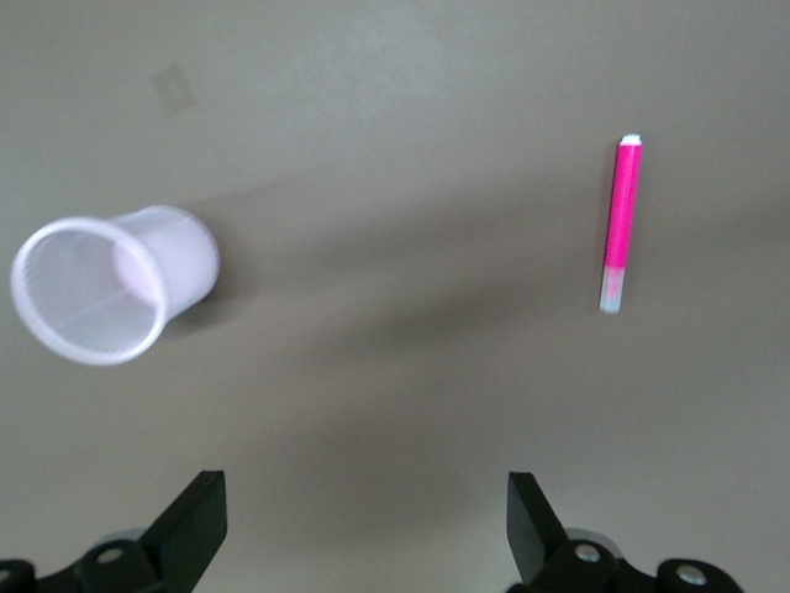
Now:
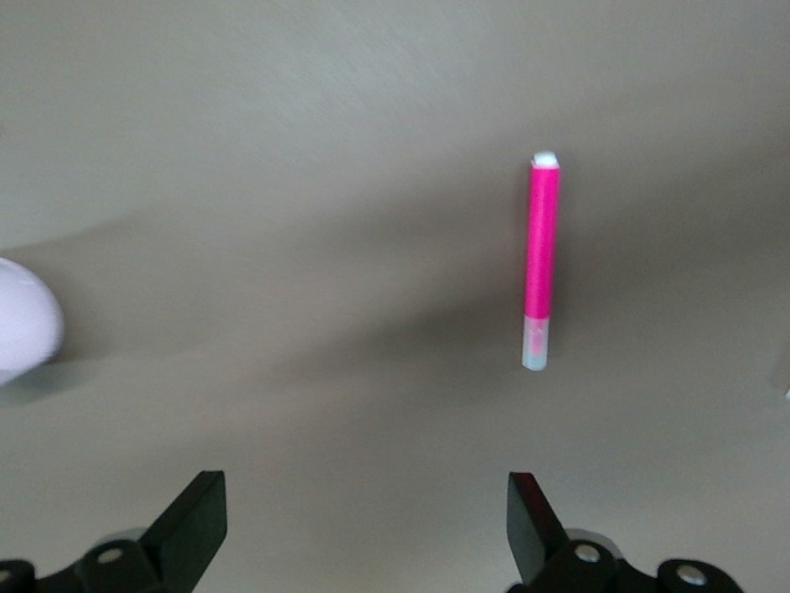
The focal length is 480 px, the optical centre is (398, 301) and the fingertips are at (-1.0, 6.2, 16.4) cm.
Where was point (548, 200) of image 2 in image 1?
[632, 171]
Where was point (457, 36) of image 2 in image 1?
[565, 36]
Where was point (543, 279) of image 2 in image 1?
[625, 236]
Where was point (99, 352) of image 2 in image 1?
[246, 294]
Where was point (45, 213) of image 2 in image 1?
[219, 172]
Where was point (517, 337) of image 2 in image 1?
[596, 284]
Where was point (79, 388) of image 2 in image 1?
[225, 325]
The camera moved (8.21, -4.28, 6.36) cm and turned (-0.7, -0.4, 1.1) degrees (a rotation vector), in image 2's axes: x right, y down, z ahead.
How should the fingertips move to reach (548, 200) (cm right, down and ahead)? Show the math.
In image 1: (632, 171)
Lens distortion: small
With the camera's turn undone = (632, 171) rotated by (0.7, 0.4, -1.1) degrees = (634, 160)
Disparity in x = 634 − 548 = 86 px
Pixels from centre = 634 − 398 = 236 px
Depth = (focal length × move right − pixels from centre × move ahead) ÷ disparity = (480 × 8.21 − 236 × 6.36) ÷ 86 = (3940.8 − 1500.96) ÷ 86 = 2439.84 ÷ 86 = 28.4 cm
Right of the camera = (x − centre x) × depth ÷ focal length = (548 − 398) × 28.4 ÷ 480 = 8.9 cm
Down from the camera = (y − centre y) × depth ÷ focal length = (200 − 301) × 28.4 ÷ 480 = -6.0 cm
From the fingertips = (right, down, depth) − fingertips = (8.9, -6.0, 28.4) − (-1.0, 6.2, 16.4) = (9.9, -12.2, 12.0) cm
Between the fingers? no
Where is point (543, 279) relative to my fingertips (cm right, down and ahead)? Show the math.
In image 1: (625, 236)
Lens distortion: small
With the camera's turn undone = (625, 236) rotated by (0.7, 0.4, -1.1) degrees = (628, 225)
Disparity in x = 628 − 543 = 85 px
Pixels from centre = 628 − 398 = 230 px
Depth = (focal length × move right − pixels from centre × move ahead) ÷ disparity = (480 × 8.21 − 230 × 6.36) ÷ 85 = (3940.8 − 1462.8) ÷ 85 = 2478 ÷ 85 = 29.2 cm
Right of the camera = (x − centre x) × depth ÷ focal length = (543 − 398) × 29.2 ÷ 480 = 8.8 cm
Down from the camera = (y − centre y) × depth ÷ focal length = (279 − 301) × 29.2 ÷ 480 = -1.3 cm
From the fingertips = (right, down, depth) − fingertips = (8.8, -1.3, 29.2) − (-1.0, 6.2, 16.4) = (9.8, -7.5, 12.8) cm
Between the fingers? no
